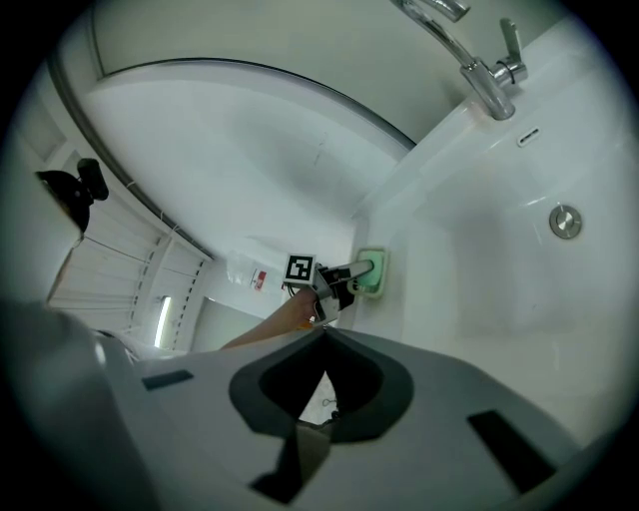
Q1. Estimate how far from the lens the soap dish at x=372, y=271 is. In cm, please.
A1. approx. 33 centimeters

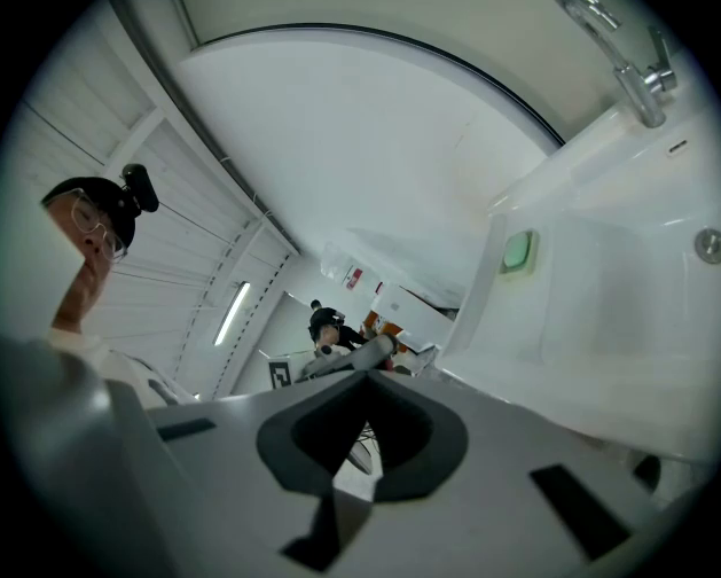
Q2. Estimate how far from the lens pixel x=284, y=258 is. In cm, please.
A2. approx. 403 centimeters

